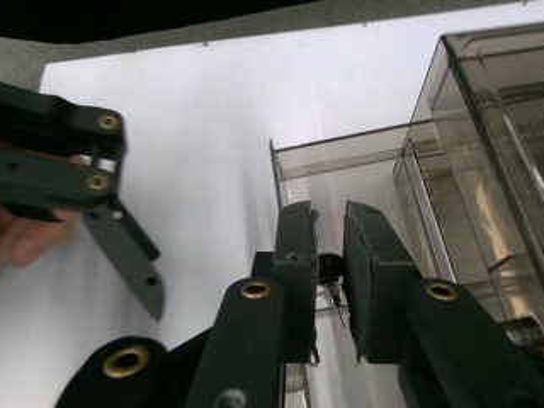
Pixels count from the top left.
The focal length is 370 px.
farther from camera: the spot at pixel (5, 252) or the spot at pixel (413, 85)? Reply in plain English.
The farther one is the spot at pixel (413, 85).
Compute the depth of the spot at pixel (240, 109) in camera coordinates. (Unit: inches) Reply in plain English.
10.4 in.
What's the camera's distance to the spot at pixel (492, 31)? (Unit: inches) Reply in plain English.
I'd say 5.2 in.
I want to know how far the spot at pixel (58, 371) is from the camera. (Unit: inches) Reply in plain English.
Roughly 8.1 in from the viewpoint.
